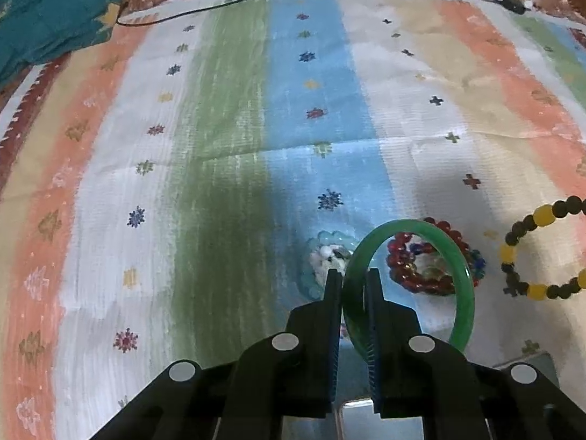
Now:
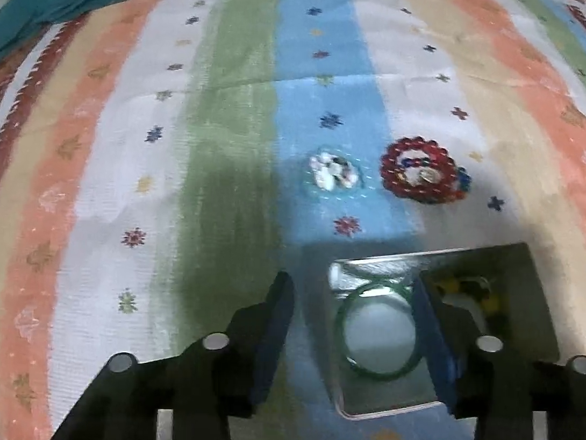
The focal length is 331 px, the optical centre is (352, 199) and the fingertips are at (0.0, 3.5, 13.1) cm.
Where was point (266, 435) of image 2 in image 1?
out of view
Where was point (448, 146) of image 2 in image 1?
[461, 226]
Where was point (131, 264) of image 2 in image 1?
[126, 371]
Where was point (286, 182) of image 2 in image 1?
[284, 281]
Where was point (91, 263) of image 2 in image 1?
[85, 364]
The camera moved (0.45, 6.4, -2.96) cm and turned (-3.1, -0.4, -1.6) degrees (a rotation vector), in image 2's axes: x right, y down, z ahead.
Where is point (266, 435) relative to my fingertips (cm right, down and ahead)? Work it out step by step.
Match in image 1: out of view, so can't triangulate
Estimated depth ≈ 17.3 cm
Right of the camera ≈ -5.6 cm
Down from the camera ≈ 15.6 cm
Offset = (right, down, depth) − fingertips = (-5.6, 15.6, 17.3) − (0.0, 3.5, 13.1) = (-5.6, 12.1, 4.2) cm
Is that point where the fingertips would close? no
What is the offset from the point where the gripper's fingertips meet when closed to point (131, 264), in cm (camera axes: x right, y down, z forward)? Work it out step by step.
Match in image 1: (126, 371)
Lens distortion: too large to triangulate
Estimated depth ≈ 22.5 cm
Right of the camera ≈ -18.2 cm
Down from the camera ≈ 5.4 cm
Offset = (right, down, depth) − fingertips = (-18.2, 5.4, 22.5) − (0.0, 3.5, 13.1) = (-18.2, 1.9, 9.4) cm
Is that point where the fingertips would close? no
